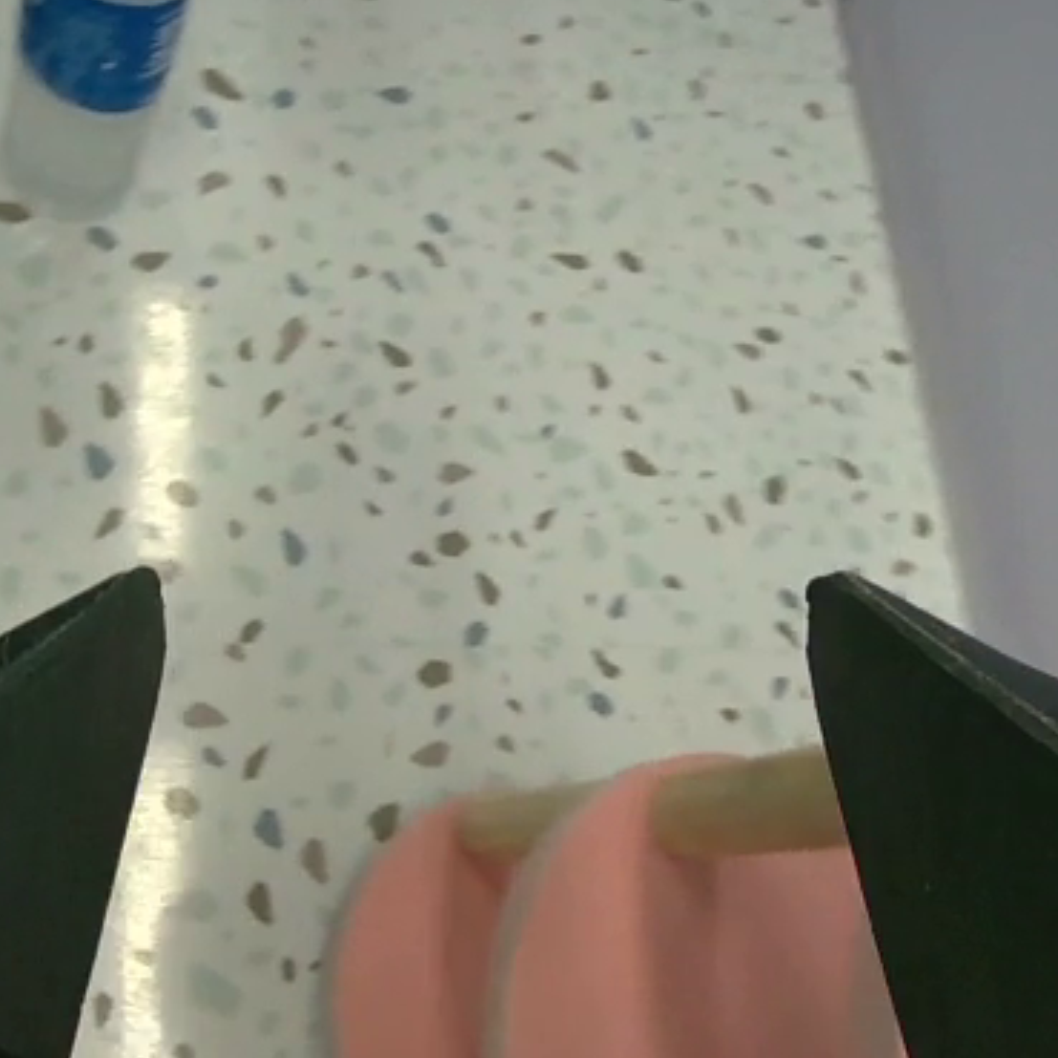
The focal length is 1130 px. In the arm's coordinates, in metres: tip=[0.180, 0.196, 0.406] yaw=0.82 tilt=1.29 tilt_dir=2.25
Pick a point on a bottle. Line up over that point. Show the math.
Bottle: at (104, 10)
Where the gripper would land: (82, 820)
Offset right in the picture ≈ -0.050 m
Offset up in the picture ≈ 0.290 m
Picture right, in the arm's axes = (cos(yaw), sin(yaw)) = (cos(0.82), sin(0.82)) = (0.682, 0.731)
Picture up, in the arm's axes = (-sin(yaw), cos(yaw)) = (-0.731, 0.682)
Move = offset right × picture right + offset up × picture up = -0.050 × (0.682, 0.731) + 0.290 × (-0.731, 0.682) = (-0.246, 0.161) m
Target = tip + move = (0.180, 0.196) + (-0.246, 0.161) = (-0.066, 0.357) m
Length of the move = √((-0.246)² + 0.161²) = 0.294 m
Lined up before the move (within 0.02 m)? 0.294 ≥ 0.02, so no
